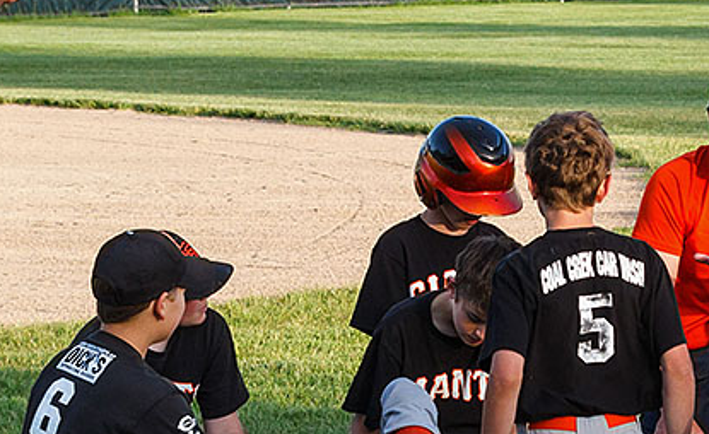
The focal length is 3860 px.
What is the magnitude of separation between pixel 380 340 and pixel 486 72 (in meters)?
28.3

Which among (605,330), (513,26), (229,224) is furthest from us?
(513,26)

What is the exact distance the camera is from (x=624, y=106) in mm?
32431

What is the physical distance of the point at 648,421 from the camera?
11.5 metres

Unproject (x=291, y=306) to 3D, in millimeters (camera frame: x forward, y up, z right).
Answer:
(17246, -400, -282)

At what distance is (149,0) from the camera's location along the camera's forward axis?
2409 inches

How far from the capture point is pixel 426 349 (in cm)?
1101

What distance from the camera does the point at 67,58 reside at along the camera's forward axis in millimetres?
44834

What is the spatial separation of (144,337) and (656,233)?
308cm

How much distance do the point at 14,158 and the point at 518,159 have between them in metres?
4.04

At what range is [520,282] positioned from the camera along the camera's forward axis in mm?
9316

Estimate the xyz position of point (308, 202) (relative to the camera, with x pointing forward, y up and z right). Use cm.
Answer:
(2324, 9, -28)

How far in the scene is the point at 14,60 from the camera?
4448 centimetres

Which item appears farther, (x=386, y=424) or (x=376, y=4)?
(x=376, y=4)

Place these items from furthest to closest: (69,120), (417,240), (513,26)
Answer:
(513,26) > (69,120) > (417,240)

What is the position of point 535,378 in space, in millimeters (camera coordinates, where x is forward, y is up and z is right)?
(9505, -398, 446)

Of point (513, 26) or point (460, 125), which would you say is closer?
point (460, 125)

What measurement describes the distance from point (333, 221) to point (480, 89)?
13.7 meters

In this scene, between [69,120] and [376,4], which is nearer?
[69,120]

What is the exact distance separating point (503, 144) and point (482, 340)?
32.4 inches

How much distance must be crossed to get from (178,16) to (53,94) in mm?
24911

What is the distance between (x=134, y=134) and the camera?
2983cm

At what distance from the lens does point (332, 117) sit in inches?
1214
